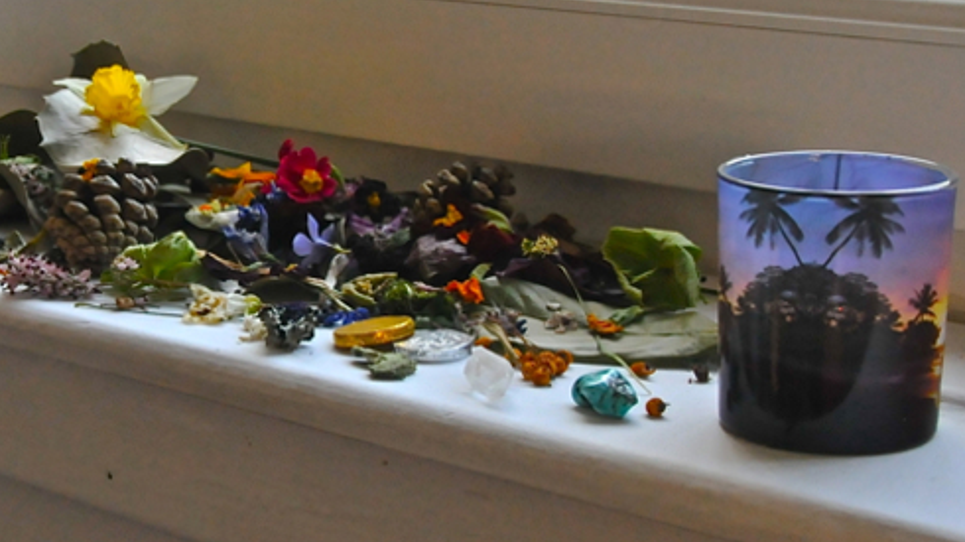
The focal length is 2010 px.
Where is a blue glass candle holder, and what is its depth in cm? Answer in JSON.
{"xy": [834, 298], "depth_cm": 63.9}
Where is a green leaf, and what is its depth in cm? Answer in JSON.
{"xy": [627, 345], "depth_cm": 72.9}
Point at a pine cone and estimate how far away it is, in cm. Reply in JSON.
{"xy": [103, 213], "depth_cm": 80.2}
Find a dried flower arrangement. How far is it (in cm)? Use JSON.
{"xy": [262, 241], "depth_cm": 81.1}
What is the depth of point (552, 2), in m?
0.824
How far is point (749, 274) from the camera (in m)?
0.650
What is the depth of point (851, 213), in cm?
63.3
